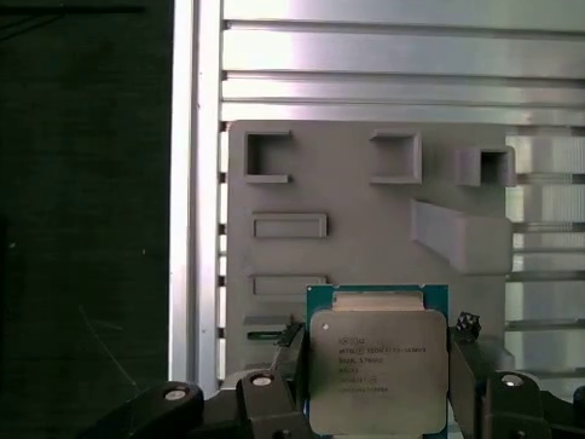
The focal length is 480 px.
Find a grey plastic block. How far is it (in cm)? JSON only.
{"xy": [474, 242], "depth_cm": 23.7}
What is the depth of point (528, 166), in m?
0.392
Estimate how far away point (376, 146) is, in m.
0.374
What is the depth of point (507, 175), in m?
0.346
